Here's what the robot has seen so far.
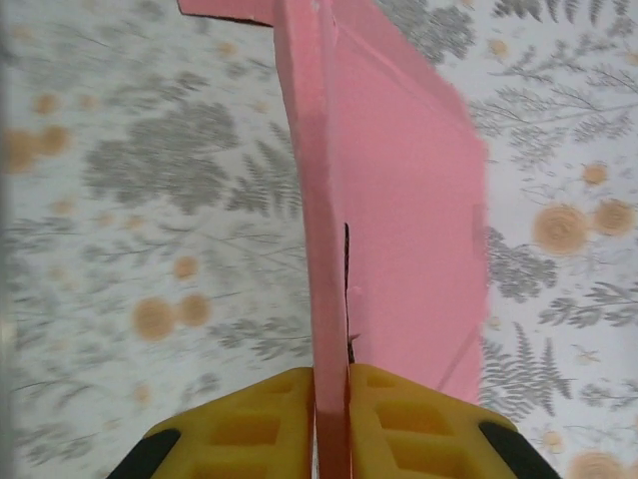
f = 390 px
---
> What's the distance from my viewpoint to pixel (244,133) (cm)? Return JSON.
{"value_cm": 35.6}
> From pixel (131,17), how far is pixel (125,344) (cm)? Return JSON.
{"value_cm": 31.5}
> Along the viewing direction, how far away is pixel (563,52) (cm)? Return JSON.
{"value_cm": 32.5}
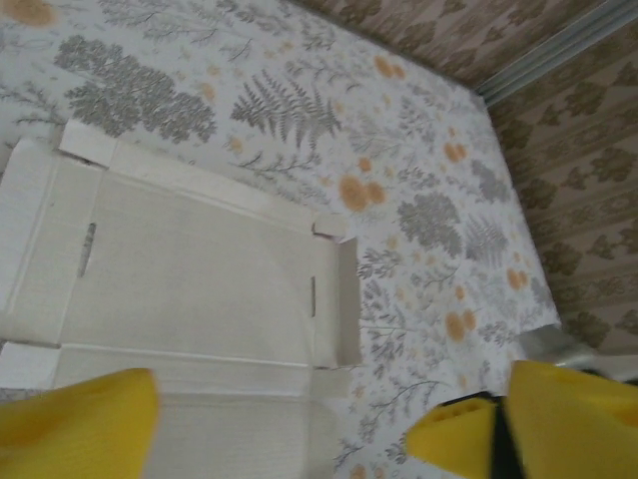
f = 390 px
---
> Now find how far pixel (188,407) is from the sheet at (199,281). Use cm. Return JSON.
{"value_cm": 9.3}
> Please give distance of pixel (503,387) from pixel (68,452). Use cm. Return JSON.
{"value_cm": 57.8}
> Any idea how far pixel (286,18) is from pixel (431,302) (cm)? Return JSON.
{"value_cm": 40.3}
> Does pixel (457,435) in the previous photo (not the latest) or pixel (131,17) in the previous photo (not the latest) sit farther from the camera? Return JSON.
{"value": "pixel (131,17) in the previous photo (not the latest)"}
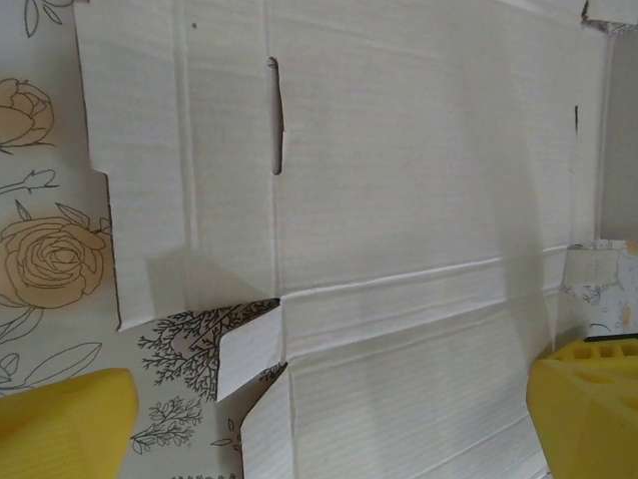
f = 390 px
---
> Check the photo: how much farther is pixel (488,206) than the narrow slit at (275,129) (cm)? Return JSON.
{"value_cm": 6.2}
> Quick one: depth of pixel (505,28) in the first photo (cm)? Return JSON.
{"value_cm": 33.3}
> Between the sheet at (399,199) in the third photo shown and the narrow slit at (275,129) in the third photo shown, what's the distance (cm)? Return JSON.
{"value_cm": 6.3}
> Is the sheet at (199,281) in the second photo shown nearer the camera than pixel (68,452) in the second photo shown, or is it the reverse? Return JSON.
{"value": "pixel (68,452) in the second photo shown"}
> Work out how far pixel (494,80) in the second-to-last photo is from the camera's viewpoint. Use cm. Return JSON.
{"value_cm": 84.5}
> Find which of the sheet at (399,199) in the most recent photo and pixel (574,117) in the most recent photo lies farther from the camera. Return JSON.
{"value": "pixel (574,117) in the most recent photo"}
